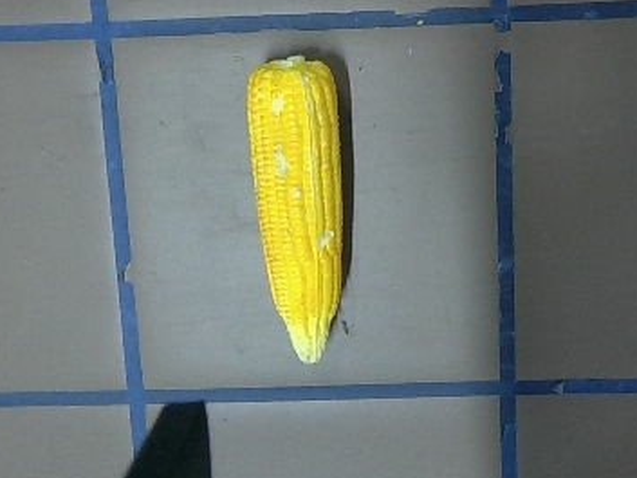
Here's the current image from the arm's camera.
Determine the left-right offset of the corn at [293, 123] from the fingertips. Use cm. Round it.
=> 7 cm left
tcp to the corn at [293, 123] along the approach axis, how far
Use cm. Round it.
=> ~30 cm
